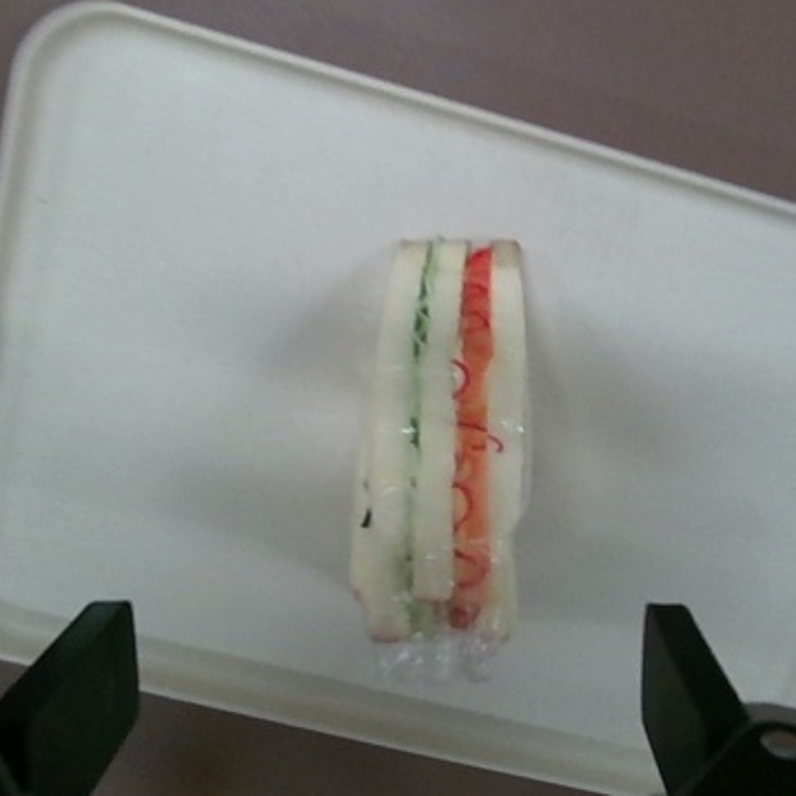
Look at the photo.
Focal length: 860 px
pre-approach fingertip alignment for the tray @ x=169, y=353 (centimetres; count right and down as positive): -10, -2
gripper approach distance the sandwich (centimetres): 12
